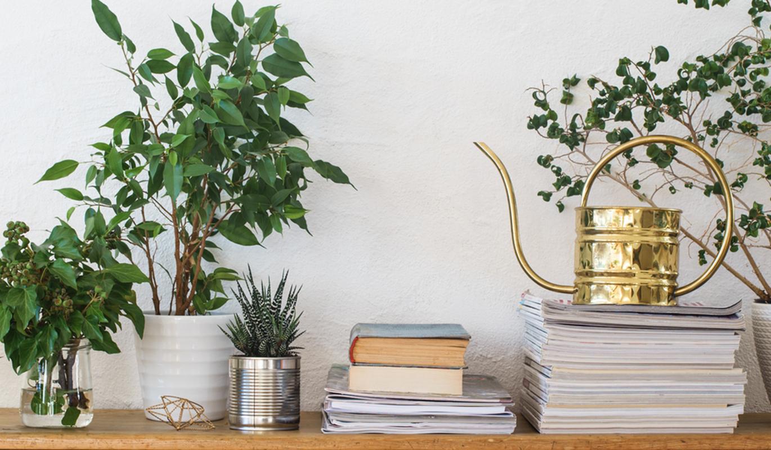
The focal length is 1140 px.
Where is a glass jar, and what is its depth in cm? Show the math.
Location: (60, 389)
Opposite edges: (39, 427), (86, 339)
Span in the image = sqrt((86 - 39)**2 + (427 - 339)**2) = 100 px
Actual span ~ 11.5 cm
Depth = focal length * actual span / span in the image = 1140 * 11.5 / 100 = 131.1 cm
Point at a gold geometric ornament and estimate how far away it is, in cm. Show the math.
Location: (180, 414)
Opposite edges: (150, 406), (214, 424)
Span in the image = sqrt((214 - 150)**2 + (424 - 406)**2) = 66 px
Actual span ~ 7.9 cm
Depth = focal length * actual span / span in the image = 1140 * 7.9 / 66 = 136.5 cm
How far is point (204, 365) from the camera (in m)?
1.38
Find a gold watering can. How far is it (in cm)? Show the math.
Location: (624, 239)
Opposite edges: (511, 237), (729, 244)
Span in the image = sqrt((729 - 511)**2 + (244 - 237)**2) = 218 px
Actual span ~ 25.3 cm
Depth = focal length * actual span / span in the image = 1140 * 25.3 / 218 = 132.3 cm
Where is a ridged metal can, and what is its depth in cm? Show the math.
Location: (264, 393)
Opposite edges: (256, 430), (271, 358)
Span in the image = sqrt((271 - 256)**2 + (430 - 358)**2) = 74 px
Actual span ~ 8.5 cm
Depth = focal length * actual span / span in the image = 1140 * 8.5 / 74 = 130.9 cm
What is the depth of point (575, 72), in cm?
155.5
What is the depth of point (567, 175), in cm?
152.3
